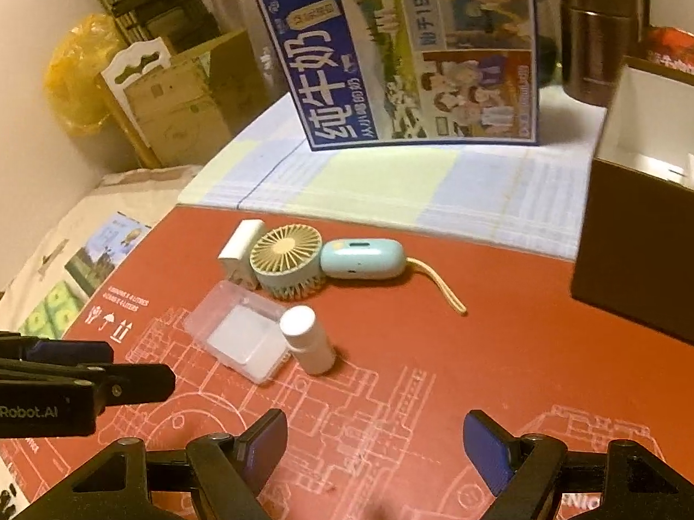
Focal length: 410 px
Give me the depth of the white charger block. roughly 33.1 cm
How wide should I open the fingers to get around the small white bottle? roughly 2.6 cm
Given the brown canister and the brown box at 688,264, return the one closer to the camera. the brown box
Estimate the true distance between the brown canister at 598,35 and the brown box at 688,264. roughly 38.4 cm
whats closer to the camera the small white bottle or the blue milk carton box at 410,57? the small white bottle
